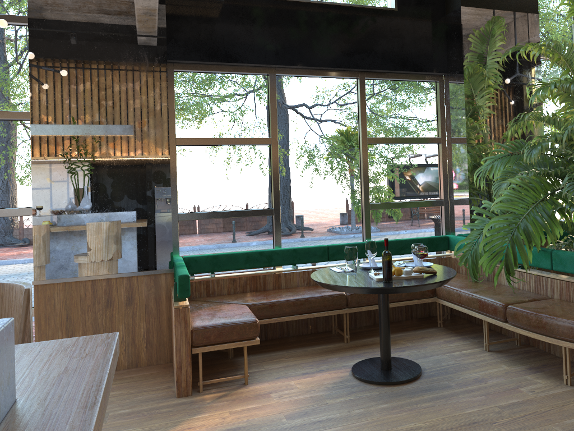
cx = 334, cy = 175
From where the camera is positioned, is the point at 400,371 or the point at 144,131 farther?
the point at 144,131

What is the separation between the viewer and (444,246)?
537 cm

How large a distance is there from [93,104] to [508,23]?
427 centimetres

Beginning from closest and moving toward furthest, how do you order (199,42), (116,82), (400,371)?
1. (400,371)
2. (116,82)
3. (199,42)

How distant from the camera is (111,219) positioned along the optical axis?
4.05 metres

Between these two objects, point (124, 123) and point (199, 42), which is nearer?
point (124, 123)

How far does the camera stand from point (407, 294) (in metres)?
4.66

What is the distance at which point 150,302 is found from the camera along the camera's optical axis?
13.6 feet

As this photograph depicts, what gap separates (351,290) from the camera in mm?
3341

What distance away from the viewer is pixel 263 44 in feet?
15.8

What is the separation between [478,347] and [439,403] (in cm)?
120

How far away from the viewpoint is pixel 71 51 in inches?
157

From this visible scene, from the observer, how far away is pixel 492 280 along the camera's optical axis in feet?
15.5

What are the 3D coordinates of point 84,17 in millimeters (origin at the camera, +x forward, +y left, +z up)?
(4037, 2026, 1280)

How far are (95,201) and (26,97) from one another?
3.78 feet

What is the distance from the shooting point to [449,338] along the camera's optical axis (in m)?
4.52

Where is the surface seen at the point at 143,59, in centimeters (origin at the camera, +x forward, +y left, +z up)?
(418, 161, 98)

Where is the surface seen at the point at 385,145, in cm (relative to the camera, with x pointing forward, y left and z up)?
(540, -55, 33)

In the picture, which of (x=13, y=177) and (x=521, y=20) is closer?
(x=13, y=177)

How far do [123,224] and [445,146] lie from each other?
3.41 metres

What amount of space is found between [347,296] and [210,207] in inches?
60.8

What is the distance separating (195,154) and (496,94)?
3.21m

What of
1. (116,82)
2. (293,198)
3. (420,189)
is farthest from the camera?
(420,189)
